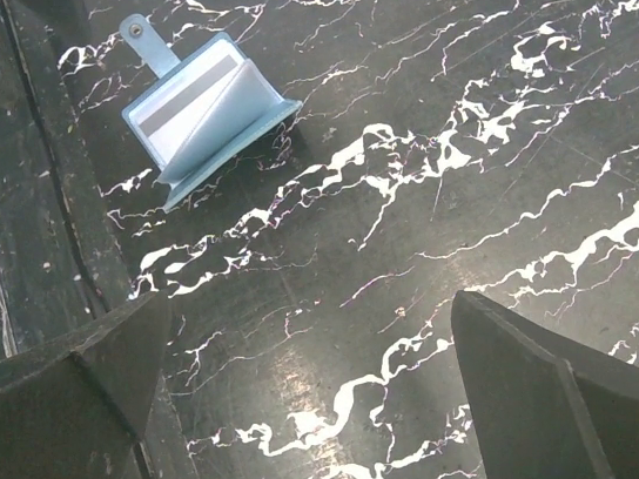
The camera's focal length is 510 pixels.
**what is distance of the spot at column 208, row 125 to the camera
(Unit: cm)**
32.5

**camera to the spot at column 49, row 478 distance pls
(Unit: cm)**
7.9

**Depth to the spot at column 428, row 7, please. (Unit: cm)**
37.1

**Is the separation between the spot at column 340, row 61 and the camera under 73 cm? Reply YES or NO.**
YES

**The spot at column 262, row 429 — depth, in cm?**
32.2

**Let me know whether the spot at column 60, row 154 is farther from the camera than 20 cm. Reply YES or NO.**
YES

